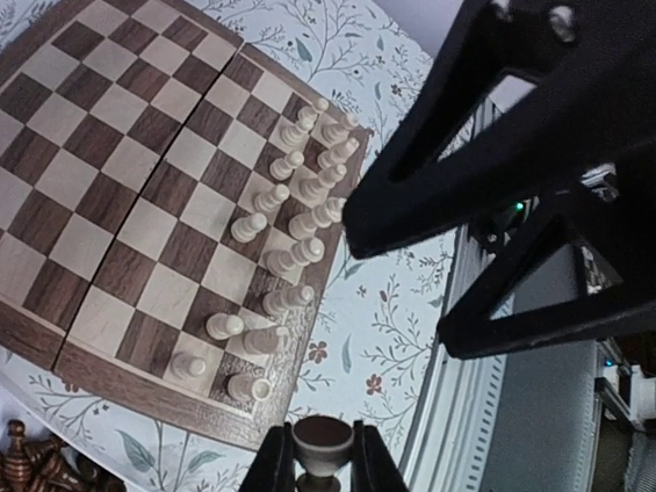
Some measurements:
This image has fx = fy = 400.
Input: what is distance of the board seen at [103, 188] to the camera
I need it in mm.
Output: About 207mm.
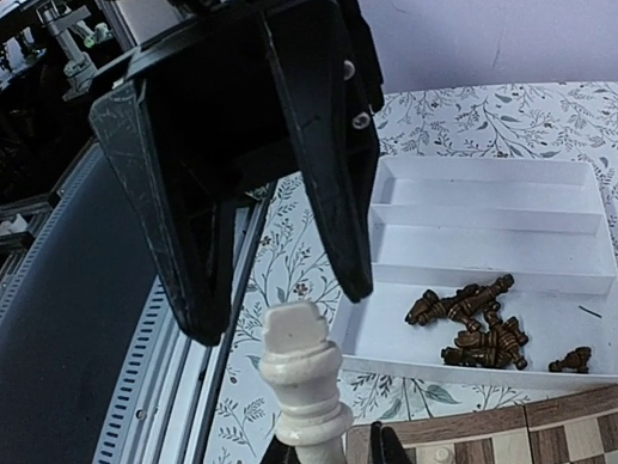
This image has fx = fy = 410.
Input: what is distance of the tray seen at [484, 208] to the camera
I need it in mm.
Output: About 406mm.
